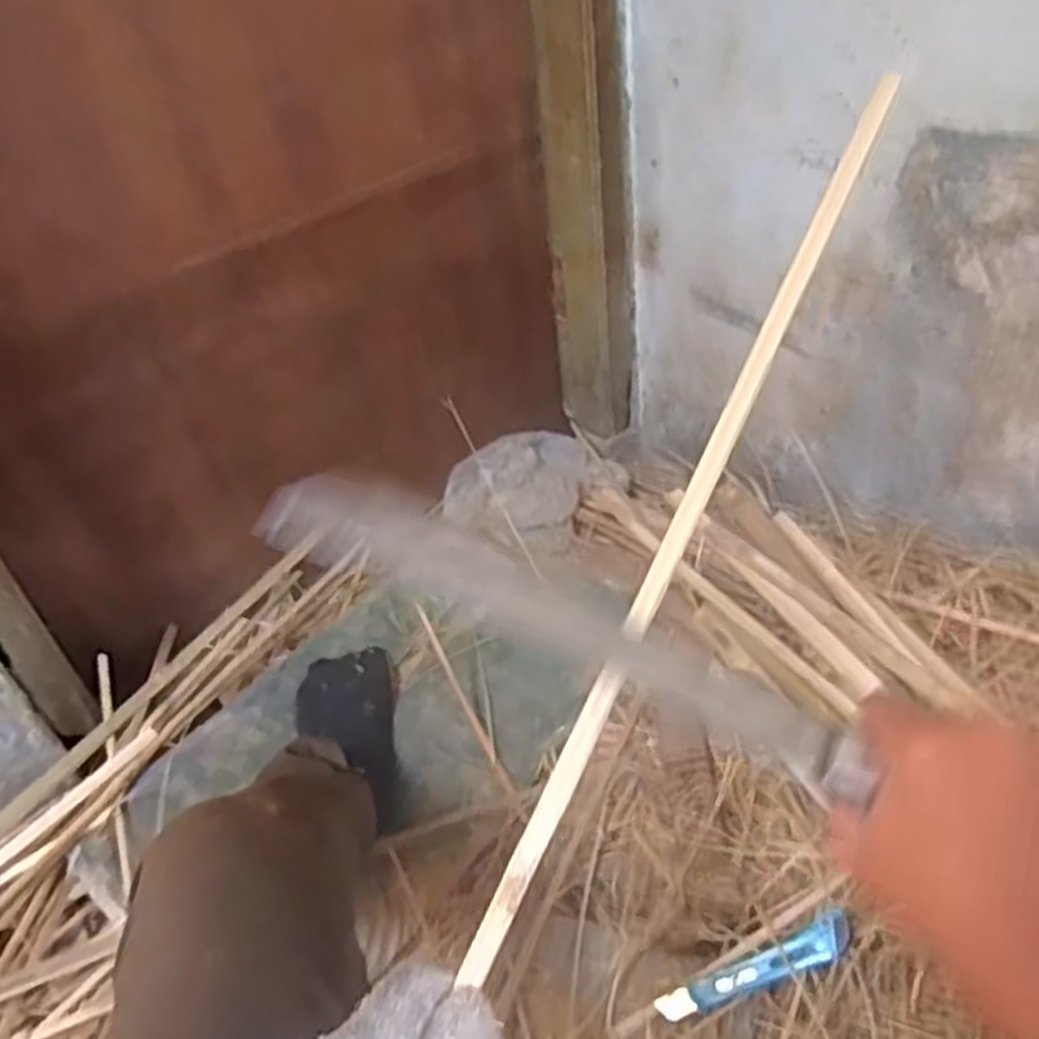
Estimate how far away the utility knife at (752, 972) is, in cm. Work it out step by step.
Edges: (667, 1021), (850, 925)
True size parallel to the image plane ~ 17.2 cm
Size in the image = sqrt((850 - 667)**2 + (1021 - 925)**2) = 207 px
Focal length ~ 890 px
Distance from the camera = focal length * true size / size in the image = 890 * 17.2 / 207 = 74.0 cm
